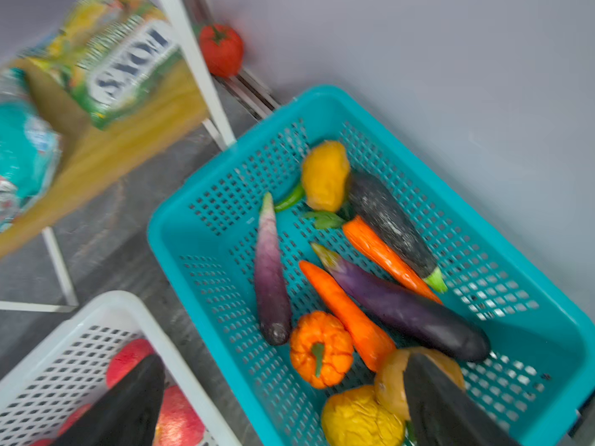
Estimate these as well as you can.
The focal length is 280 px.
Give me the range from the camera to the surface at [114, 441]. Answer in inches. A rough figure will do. approximately 3 in
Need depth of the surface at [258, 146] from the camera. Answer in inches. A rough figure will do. approximately 12 in
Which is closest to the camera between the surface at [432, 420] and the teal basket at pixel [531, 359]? the surface at [432, 420]
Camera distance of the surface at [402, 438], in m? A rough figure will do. approximately 0.28 m
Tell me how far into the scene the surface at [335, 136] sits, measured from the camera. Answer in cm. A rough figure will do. approximately 36 cm
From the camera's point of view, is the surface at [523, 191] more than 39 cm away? no
